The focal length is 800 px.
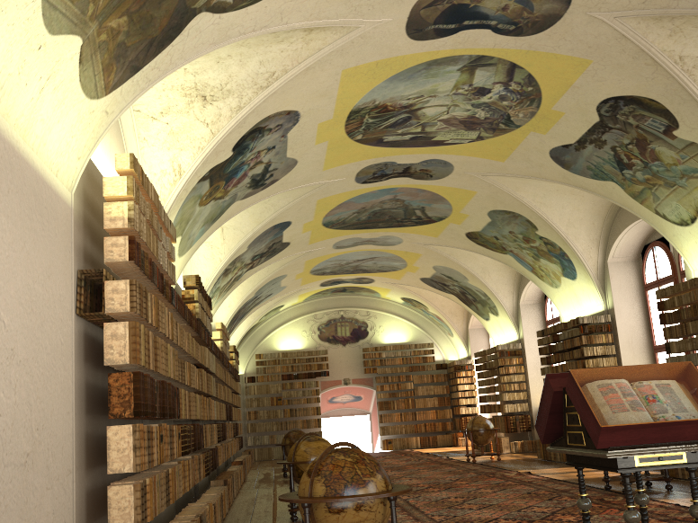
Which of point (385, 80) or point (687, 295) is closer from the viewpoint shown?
point (385, 80)

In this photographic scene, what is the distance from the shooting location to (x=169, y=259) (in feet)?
40.7

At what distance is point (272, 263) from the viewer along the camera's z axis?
25.7 meters

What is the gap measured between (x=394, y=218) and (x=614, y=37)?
12338 mm

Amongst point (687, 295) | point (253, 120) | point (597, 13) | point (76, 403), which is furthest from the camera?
point (687, 295)

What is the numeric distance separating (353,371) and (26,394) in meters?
32.2

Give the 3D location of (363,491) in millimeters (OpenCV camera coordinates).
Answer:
(133, 2085, 7240)

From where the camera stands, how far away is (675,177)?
15.7m

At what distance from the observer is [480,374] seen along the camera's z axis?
31.6m

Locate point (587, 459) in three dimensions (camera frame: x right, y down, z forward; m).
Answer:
(2.41, 2.00, 8.13)

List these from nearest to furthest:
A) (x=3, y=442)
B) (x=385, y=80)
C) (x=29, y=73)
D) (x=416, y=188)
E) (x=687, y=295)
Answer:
1. (x=3, y=442)
2. (x=29, y=73)
3. (x=385, y=80)
4. (x=687, y=295)
5. (x=416, y=188)

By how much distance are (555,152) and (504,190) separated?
3167mm

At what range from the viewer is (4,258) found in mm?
6073

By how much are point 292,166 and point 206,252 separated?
15.1ft

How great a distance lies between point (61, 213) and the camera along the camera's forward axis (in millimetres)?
7873

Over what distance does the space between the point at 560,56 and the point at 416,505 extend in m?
8.24

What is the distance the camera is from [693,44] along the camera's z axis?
12.5 metres

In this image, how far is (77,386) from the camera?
8524 mm

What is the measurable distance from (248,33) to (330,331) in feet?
95.2

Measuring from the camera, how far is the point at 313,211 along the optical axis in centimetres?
2159

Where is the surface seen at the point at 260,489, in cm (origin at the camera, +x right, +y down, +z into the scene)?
(-229, 589, 2062)

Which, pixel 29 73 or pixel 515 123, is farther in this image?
pixel 515 123

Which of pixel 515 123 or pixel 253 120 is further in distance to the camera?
pixel 515 123
